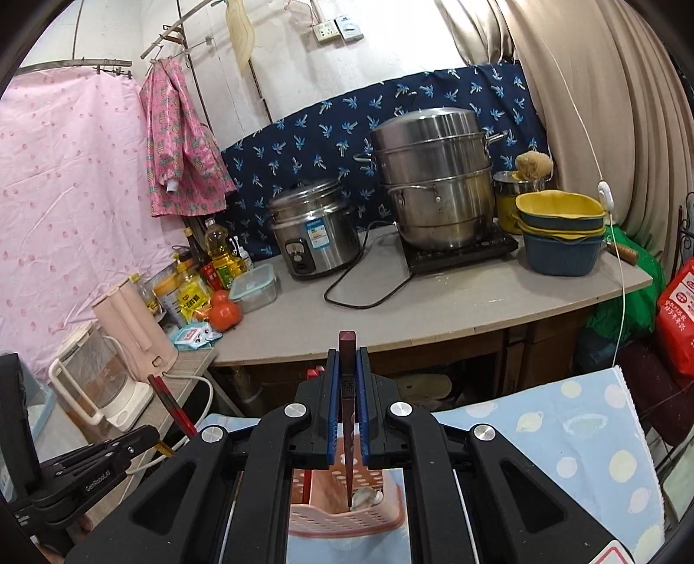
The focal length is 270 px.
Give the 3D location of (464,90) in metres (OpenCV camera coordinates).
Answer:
(0.388, -0.676, 0.651)

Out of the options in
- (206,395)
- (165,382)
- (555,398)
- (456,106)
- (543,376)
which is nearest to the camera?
(555,398)

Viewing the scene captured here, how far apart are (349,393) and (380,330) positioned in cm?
39.6

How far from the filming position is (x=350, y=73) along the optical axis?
0.773m

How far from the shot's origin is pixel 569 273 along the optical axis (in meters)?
0.431

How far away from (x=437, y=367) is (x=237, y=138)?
1.238 metres

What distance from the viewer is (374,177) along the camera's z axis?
89.5 cm

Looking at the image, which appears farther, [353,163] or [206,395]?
[353,163]

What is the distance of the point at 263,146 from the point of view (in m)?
0.859

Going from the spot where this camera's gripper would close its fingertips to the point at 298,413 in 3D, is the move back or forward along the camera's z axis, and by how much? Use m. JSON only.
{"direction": "back", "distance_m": 0.054}

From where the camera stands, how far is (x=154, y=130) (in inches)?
25.97

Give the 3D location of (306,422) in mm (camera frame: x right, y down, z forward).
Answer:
(-13, 40, 74)

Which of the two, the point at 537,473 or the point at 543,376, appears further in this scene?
the point at 543,376

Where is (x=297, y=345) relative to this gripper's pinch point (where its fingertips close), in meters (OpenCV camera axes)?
(-0.108, 0.075, 0.412)

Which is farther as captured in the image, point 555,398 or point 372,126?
point 372,126

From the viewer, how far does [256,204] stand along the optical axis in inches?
39.55

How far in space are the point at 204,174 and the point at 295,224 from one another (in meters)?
0.483

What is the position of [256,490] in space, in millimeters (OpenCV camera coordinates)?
(-21, 45, 46)

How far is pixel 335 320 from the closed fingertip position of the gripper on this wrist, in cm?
45.1

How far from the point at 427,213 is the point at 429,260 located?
0.112 metres

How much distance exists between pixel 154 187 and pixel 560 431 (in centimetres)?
121.6

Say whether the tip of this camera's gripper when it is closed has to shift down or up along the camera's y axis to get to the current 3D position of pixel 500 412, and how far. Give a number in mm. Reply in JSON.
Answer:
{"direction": "down", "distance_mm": 129}

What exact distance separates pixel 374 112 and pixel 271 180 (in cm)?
45.6

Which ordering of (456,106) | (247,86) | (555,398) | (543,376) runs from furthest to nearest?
(247,86) → (456,106) → (543,376) → (555,398)

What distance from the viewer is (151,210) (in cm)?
74.1

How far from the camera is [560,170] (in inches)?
23.68

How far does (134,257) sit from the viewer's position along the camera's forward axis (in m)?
0.730
